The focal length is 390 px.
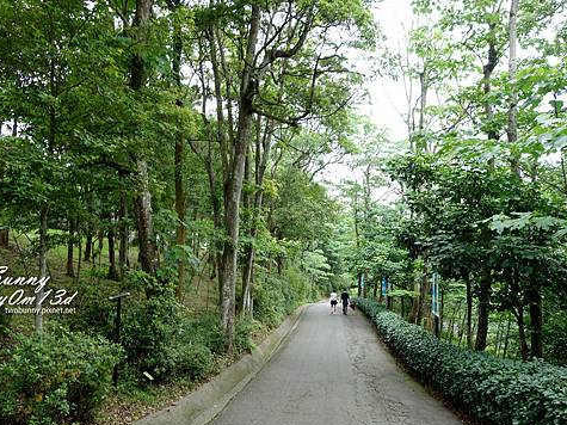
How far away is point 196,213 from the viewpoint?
20.0 m

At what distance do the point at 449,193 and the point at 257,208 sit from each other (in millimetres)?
6501

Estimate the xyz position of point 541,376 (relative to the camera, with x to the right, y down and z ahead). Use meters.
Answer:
(3.23, 2.06, 4.63)

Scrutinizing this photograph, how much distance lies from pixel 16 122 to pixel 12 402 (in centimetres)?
343

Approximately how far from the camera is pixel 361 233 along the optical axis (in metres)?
26.3

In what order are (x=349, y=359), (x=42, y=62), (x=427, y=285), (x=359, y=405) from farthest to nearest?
(x=427, y=285), (x=349, y=359), (x=359, y=405), (x=42, y=62)

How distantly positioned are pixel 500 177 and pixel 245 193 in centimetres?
870

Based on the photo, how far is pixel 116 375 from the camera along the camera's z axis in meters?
5.28

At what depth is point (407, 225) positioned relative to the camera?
8.93 metres

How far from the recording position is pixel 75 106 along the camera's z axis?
4.96 meters

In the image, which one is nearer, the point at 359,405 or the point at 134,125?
the point at 134,125

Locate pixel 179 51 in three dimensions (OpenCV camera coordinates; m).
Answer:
(-2.62, -4.08, 10.08)

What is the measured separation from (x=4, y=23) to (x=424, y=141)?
650 centimetres

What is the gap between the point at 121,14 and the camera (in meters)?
6.39

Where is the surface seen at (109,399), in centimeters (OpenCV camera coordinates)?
(-220, 237, 498)

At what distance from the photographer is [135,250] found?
23.2 metres

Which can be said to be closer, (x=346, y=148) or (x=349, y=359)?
(x=349, y=359)

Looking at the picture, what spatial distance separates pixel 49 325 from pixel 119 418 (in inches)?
56.9

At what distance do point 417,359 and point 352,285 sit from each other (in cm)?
4403

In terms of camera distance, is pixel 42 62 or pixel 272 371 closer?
pixel 42 62

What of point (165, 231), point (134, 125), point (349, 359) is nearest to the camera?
point (134, 125)

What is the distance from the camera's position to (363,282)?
34.8m

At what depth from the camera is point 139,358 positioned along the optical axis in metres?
5.98
